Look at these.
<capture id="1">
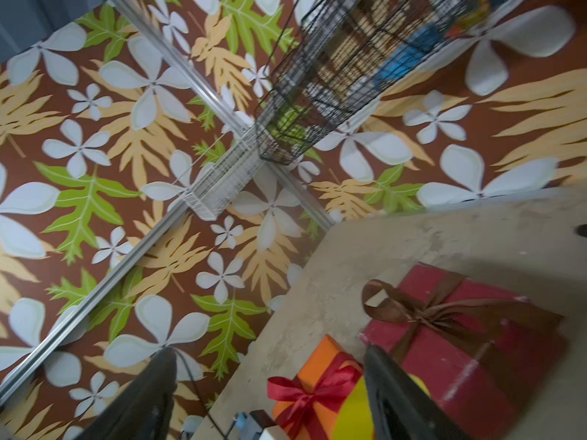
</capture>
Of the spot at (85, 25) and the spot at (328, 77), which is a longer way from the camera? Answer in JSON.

{"estimate": "spot at (85, 25)"}

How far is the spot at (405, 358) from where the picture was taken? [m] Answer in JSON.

{"estimate_m": 0.284}

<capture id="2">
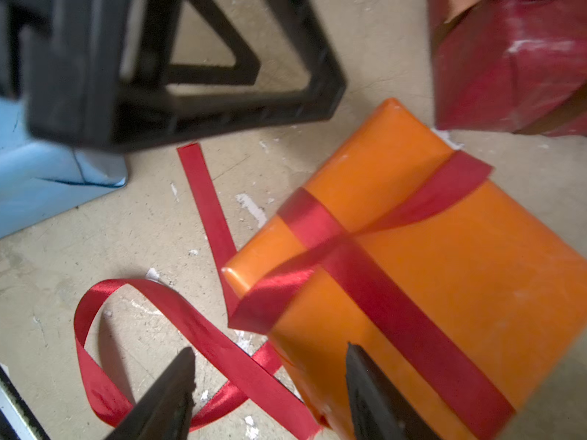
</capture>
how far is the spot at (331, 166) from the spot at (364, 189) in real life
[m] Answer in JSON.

{"estimate_m": 0.021}

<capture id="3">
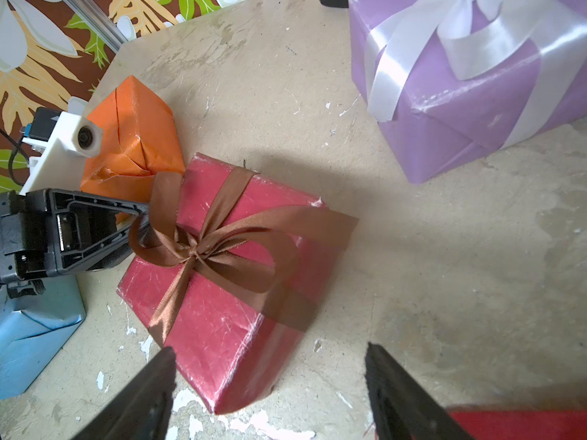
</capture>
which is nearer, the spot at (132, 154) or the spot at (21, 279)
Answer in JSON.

{"estimate": "spot at (21, 279)"}

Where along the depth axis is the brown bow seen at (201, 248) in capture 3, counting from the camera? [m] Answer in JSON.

{"estimate_m": 0.159}

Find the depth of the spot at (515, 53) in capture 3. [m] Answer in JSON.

{"estimate_m": 0.138}

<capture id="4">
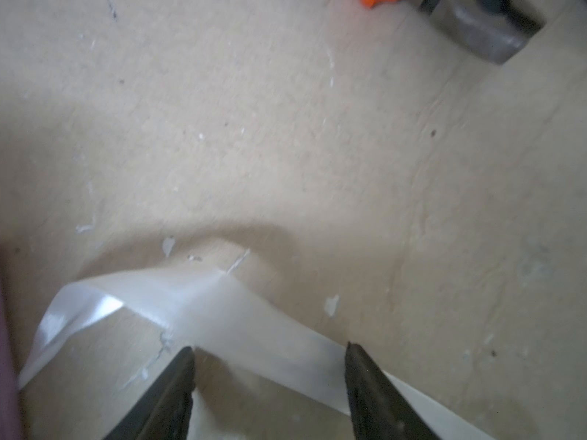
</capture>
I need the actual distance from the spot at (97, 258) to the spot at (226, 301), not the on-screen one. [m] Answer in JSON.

{"estimate_m": 0.057}

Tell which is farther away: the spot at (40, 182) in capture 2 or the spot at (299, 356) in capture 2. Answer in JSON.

{"estimate": "spot at (40, 182) in capture 2"}

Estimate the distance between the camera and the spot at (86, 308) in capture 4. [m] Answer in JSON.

{"estimate_m": 0.092}

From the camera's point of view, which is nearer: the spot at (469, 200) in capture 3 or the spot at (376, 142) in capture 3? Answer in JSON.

{"estimate": "spot at (469, 200) in capture 3"}

